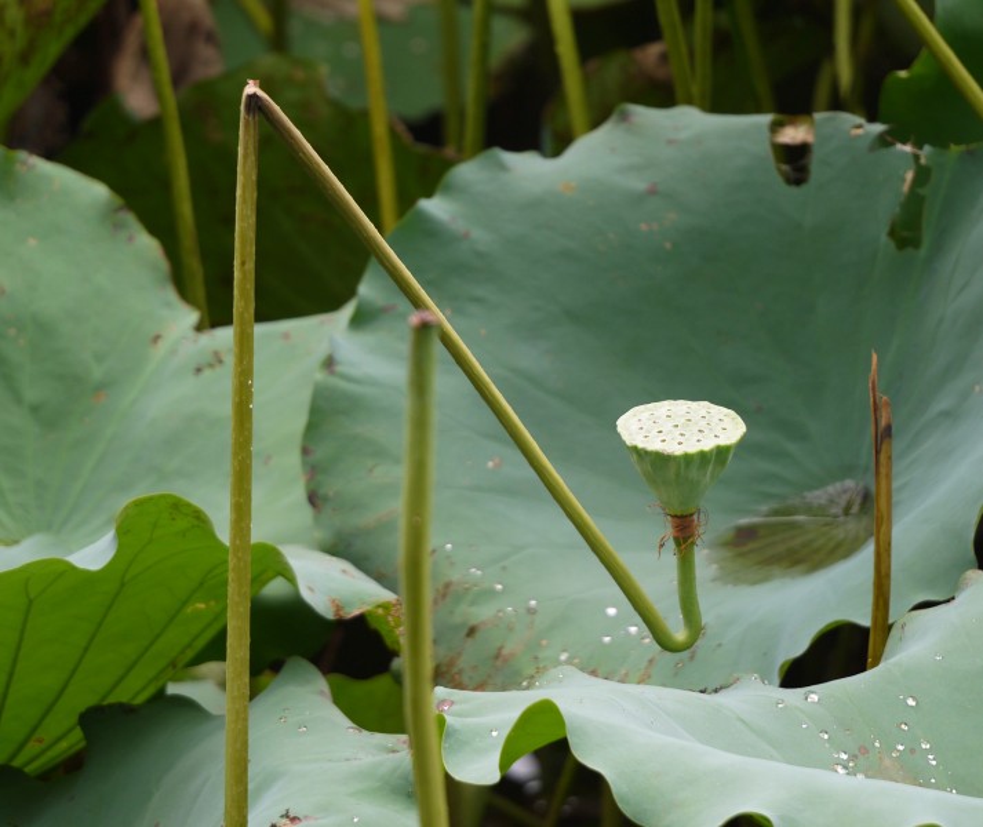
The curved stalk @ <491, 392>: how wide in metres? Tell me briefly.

Probably around 0.01 m.

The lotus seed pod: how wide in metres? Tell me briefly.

Probably around 0.07 m.

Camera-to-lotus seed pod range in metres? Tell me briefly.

1.35 m or so.

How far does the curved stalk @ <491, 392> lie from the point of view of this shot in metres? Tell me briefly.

Somewhere near 1.28 m.

